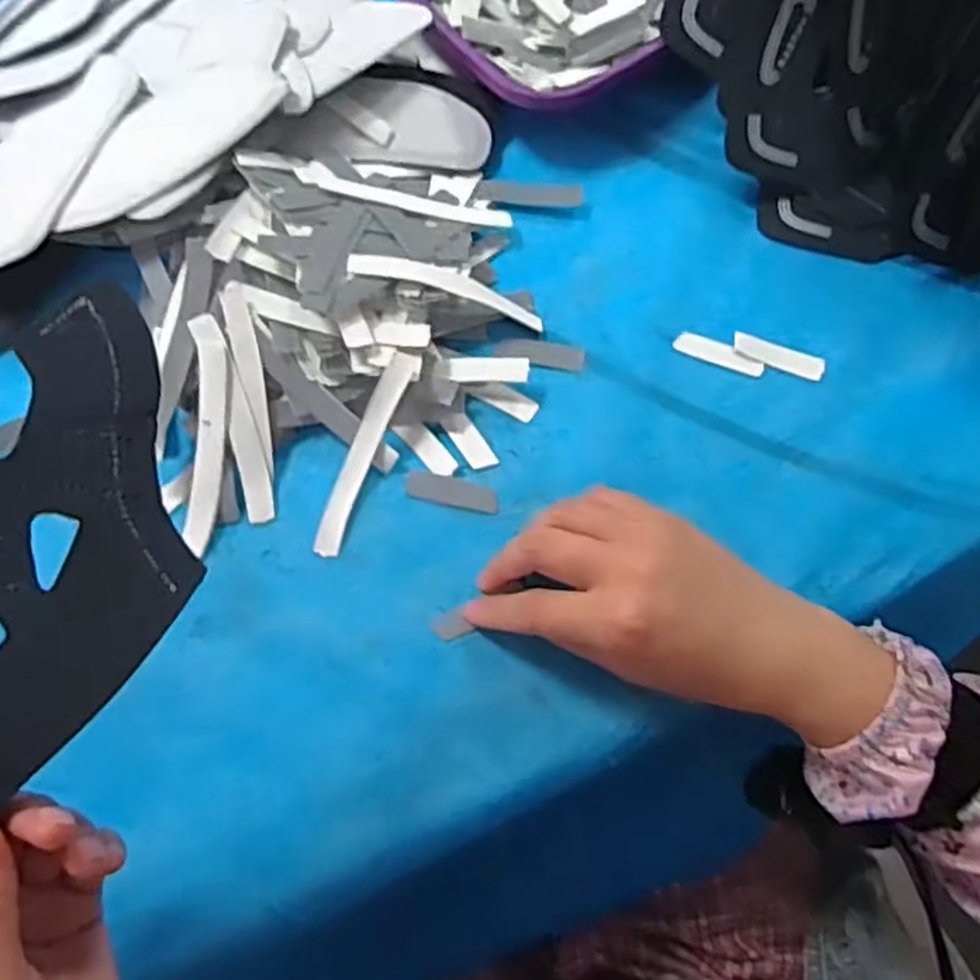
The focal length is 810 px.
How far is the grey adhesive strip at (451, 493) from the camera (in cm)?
39.8
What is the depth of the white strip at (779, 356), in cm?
43.4
